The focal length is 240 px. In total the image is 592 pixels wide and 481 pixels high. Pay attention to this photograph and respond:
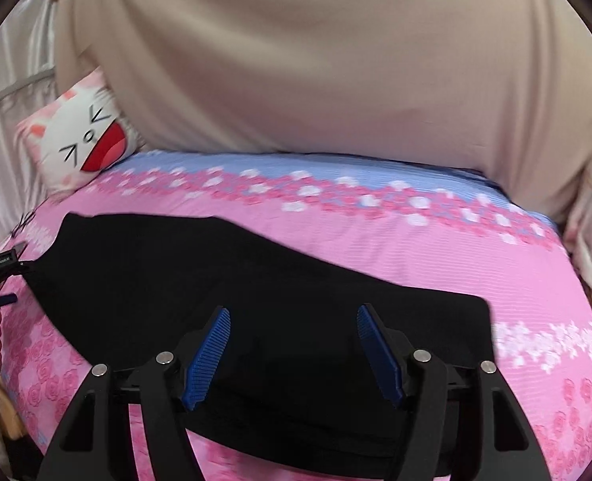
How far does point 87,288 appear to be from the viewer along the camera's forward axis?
23.9 cm

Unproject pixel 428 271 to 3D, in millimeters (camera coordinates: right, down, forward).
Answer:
(158, 36, 264)

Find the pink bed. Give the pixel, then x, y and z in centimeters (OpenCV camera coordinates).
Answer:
[413, 256], at (14.7, 2.0, 28.3)

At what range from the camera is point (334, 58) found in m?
0.29

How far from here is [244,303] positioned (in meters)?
0.23

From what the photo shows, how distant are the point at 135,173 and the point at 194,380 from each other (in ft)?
2.16

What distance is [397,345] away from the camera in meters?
0.08

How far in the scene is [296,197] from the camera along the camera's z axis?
395mm

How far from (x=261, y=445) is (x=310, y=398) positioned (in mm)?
53

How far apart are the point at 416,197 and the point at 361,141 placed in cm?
13.6

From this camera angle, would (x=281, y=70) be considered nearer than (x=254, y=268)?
No

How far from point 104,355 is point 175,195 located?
12.78 inches

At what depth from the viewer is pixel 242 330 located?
0.678 feet

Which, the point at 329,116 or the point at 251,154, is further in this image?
the point at 251,154

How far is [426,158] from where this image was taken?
40.1cm

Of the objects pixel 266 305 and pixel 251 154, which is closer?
pixel 266 305

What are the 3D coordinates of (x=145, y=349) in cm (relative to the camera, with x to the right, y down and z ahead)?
(-14.3, 10.4, 18.7)

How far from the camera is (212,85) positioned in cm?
38.6
